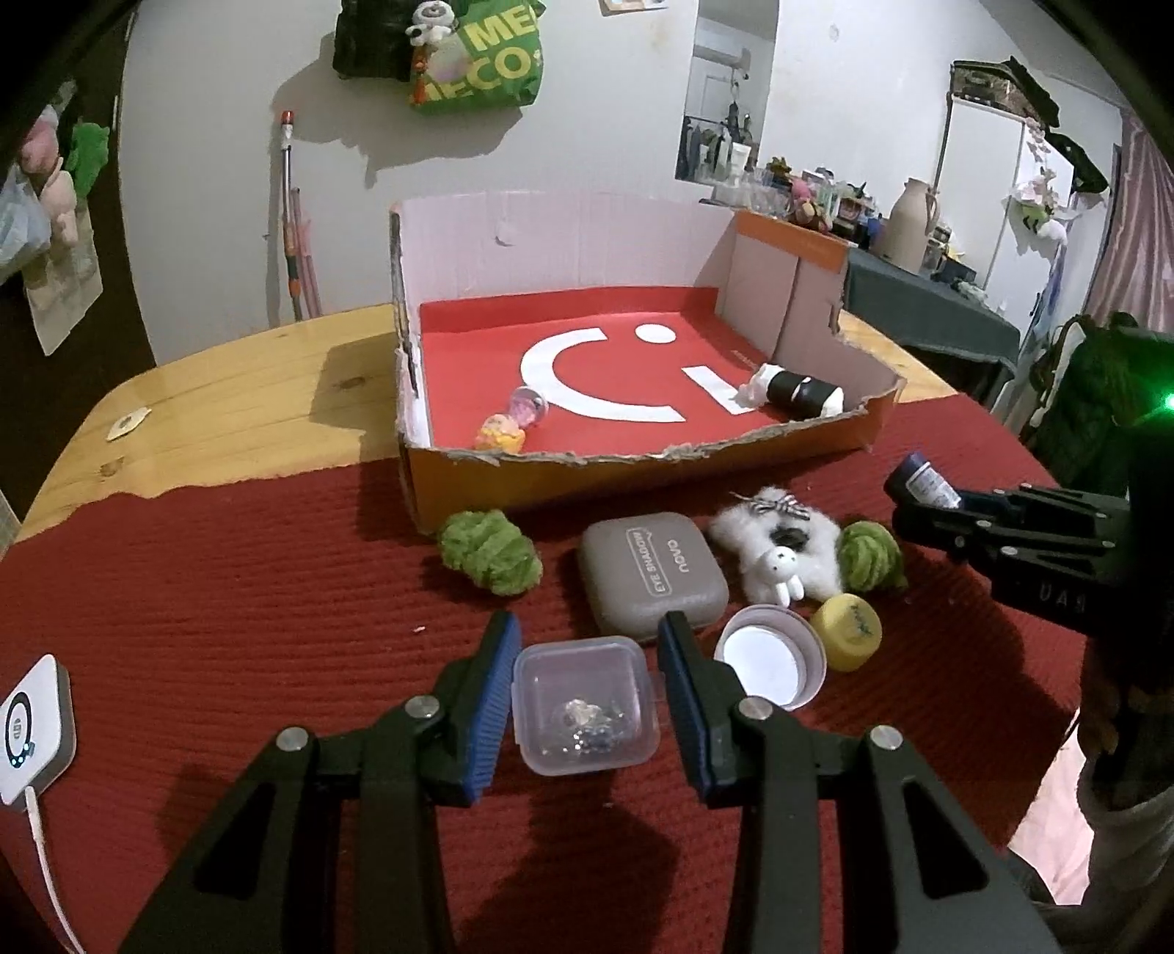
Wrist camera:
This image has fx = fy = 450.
Which horizontal direction in the image must a gripper holding the green pom-pom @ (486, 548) go to deliver it to the white fluffy toy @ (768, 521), right or left?
Right
Poking the green pom-pom so it drifts toward the white fluffy toy: left or right side, as the camera sees it?
Left
